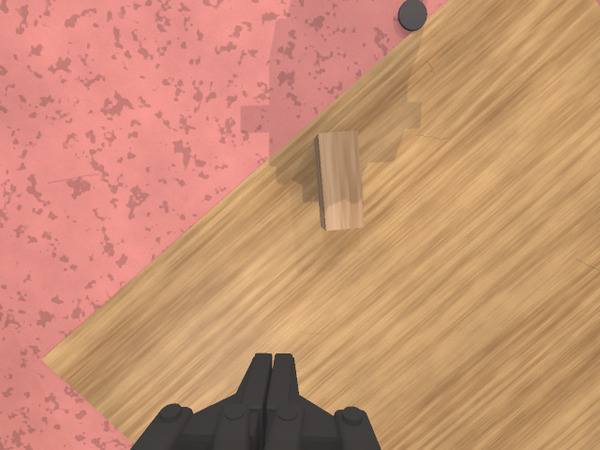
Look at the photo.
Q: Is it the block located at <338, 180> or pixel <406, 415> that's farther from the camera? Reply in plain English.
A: The farther one is pixel <406, 415>.
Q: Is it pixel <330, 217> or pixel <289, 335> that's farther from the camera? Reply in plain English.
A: The farther one is pixel <289, 335>.
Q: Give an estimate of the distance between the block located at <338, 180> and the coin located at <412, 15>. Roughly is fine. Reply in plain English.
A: Around 118 millimeters, point to point.
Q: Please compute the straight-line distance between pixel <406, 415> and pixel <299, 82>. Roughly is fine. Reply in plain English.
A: Looks like 247 millimeters.
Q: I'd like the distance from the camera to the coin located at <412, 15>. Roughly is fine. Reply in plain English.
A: Close to 200 millimeters.
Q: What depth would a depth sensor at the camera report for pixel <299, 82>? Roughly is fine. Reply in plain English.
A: Estimated at 203 millimeters.
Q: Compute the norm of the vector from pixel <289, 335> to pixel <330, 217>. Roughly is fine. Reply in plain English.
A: Straight line: 91 millimeters.
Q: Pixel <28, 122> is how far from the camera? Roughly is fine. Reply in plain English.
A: About 195 millimeters.
